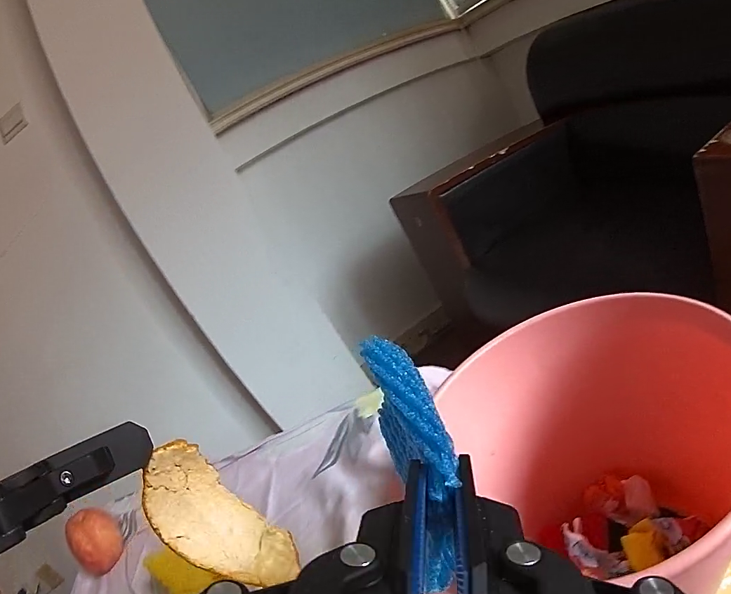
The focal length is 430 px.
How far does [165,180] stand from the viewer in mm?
928

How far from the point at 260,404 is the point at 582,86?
1165 mm

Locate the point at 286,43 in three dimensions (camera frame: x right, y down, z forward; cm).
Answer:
(-27.5, -80.1, 118.3)

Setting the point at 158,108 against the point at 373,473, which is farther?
the point at 158,108

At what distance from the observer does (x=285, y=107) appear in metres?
1.198

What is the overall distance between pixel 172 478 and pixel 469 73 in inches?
63.33

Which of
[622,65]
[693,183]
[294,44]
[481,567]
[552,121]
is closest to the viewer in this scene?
[481,567]

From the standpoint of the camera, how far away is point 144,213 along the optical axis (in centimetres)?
92.2

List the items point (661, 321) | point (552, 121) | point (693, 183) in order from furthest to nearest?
point (552, 121) → point (693, 183) → point (661, 321)

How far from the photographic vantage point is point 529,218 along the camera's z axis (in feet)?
3.112

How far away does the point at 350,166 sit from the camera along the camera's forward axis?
1.329 metres

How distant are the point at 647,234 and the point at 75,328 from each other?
133.7 centimetres

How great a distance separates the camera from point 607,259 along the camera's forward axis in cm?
64.3

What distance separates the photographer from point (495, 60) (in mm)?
1404

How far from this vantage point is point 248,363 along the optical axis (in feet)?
3.477

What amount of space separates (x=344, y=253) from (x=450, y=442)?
1266 millimetres

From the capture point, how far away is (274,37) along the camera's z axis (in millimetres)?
1164

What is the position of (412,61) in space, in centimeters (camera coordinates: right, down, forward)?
(12.6, -80.7, 131.4)

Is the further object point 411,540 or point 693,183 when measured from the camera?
point 693,183

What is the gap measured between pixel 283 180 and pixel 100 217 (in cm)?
54.6

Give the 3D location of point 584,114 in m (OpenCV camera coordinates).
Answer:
(0.523, -0.484, 0.924)

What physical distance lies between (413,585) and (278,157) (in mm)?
1300

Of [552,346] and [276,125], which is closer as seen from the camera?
[552,346]
